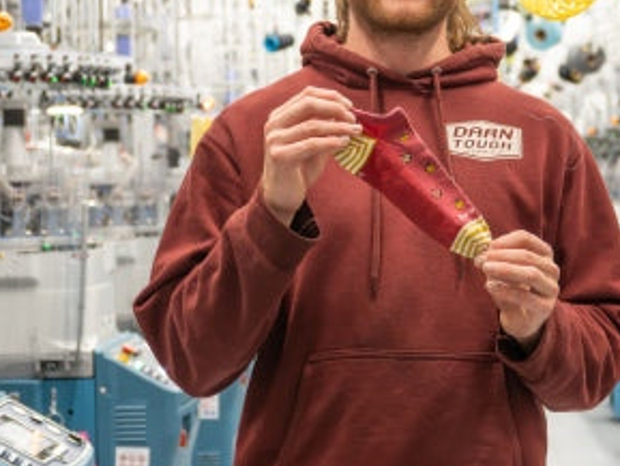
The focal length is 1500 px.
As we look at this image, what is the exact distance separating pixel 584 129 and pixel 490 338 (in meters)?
10.7

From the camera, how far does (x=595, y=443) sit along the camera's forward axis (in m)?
10.4

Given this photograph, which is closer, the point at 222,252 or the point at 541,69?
the point at 222,252

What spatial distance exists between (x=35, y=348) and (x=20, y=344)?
0.05 metres

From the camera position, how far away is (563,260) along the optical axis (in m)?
2.22

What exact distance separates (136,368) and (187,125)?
4.06 m

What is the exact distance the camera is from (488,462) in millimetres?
2082

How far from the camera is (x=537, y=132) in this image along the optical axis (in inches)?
87.2

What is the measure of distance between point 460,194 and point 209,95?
21.5ft

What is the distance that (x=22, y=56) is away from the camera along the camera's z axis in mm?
4571

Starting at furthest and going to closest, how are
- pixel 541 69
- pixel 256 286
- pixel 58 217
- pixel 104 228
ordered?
pixel 541 69
pixel 104 228
pixel 58 217
pixel 256 286

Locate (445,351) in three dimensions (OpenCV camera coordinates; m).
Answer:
(0.19, 0.17, 2.09)

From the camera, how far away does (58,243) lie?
4.83 m

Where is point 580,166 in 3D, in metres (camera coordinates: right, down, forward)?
(0.40, -0.10, 2.24)

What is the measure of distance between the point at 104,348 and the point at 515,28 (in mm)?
5956

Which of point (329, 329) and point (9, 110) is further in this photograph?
point (9, 110)

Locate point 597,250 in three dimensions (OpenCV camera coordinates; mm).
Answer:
(424, 25, 2205)

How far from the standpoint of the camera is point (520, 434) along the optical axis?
7.01 feet

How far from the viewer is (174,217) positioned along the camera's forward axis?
216 cm

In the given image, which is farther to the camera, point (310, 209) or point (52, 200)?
point (52, 200)

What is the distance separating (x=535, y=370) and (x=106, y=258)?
11.0 feet

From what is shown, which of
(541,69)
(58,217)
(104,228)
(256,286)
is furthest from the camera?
(541,69)

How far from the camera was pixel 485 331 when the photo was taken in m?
2.10
